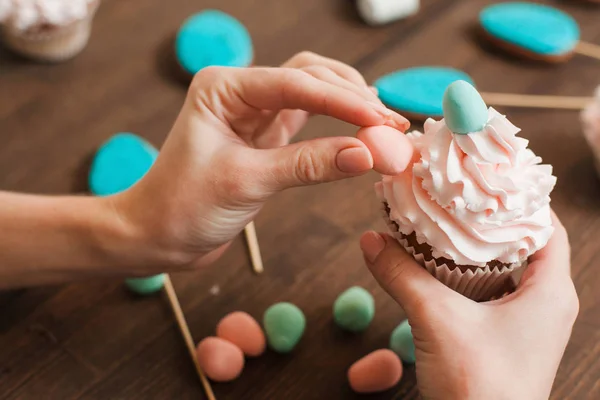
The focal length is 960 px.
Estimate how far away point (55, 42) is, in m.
0.545
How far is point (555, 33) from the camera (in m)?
0.540
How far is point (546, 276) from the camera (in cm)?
39.8
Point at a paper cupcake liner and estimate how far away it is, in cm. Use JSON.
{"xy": [458, 277], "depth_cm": 40.2}
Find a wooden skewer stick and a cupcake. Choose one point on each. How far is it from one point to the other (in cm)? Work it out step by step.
Wooden skewer stick: pixel (536, 101), depth ~ 52.7 cm
Cupcake: pixel (470, 197), depth ~ 38.1 cm
Difference across the image ~ 8.2 cm
Depth difference = 52.7 - 38.1 = 14.6 cm
Distance = sqrt(difference across the image**2 + depth difference**2) = sqrt(8.2**2 + 14.6**2) = 16.7 cm
